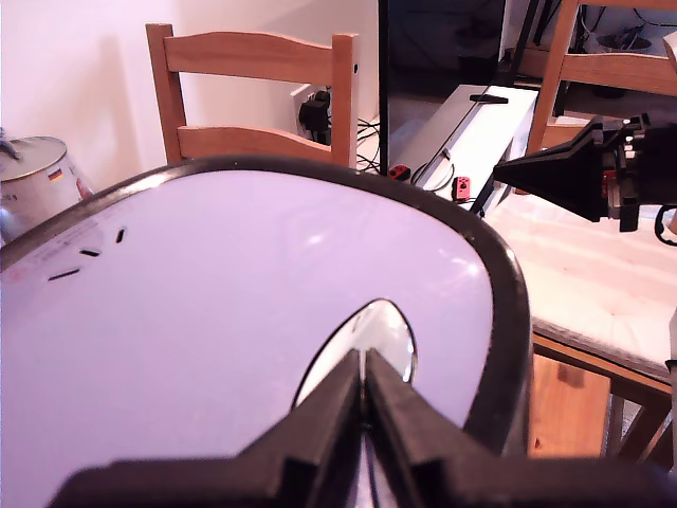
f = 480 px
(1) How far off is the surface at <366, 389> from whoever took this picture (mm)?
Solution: That's 115 millimeters.
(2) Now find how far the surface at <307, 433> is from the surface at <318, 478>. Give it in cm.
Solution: It comes to 1.3 centimeters.
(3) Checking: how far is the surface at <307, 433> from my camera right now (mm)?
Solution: I'd say 86 millimeters.
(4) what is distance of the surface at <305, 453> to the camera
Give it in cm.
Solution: Depth: 8.0 centimeters.
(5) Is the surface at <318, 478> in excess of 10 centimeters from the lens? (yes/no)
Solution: No
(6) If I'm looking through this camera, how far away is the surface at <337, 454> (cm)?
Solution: Estimated at 8.9 centimeters.
